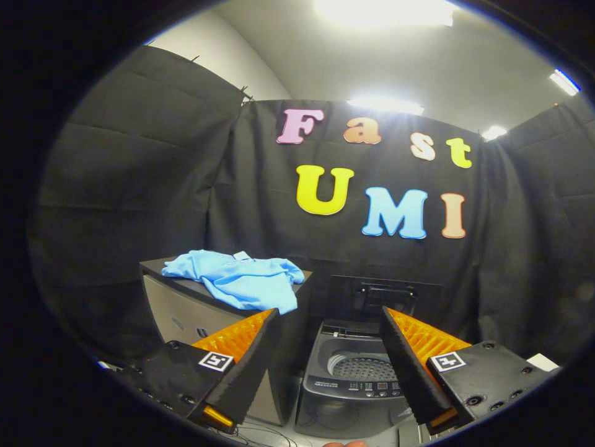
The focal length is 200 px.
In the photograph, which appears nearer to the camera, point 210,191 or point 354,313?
point 354,313

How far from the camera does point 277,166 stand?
1.13 meters

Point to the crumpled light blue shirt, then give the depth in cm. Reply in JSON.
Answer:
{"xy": [238, 278], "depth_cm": 35.5}

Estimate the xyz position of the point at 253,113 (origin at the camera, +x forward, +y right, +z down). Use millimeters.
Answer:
(1144, -326, -822)

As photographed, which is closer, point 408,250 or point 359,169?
point 408,250

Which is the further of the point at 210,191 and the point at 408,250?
the point at 210,191

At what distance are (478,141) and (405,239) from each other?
41.63 inches

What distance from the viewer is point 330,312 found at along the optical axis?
59.1 centimetres

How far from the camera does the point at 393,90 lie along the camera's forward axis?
191.9 centimetres

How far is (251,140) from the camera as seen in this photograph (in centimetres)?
113.1

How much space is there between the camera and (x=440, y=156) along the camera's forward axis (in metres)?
0.97

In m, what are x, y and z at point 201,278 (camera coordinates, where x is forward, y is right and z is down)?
(0.365, -0.200, 0.121)

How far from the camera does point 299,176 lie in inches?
45.03

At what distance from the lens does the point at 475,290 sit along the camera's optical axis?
766mm

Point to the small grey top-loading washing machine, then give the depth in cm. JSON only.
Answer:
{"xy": [355, 379], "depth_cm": 29.4}

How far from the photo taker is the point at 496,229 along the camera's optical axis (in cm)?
71.5

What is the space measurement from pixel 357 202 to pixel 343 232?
0.20 metres

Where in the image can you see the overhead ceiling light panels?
(385,11)

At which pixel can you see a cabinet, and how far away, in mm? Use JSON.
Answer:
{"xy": [181, 310], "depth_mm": 336}

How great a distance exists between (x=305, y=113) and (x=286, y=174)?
51.9 centimetres

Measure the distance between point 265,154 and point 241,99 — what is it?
58.7 cm
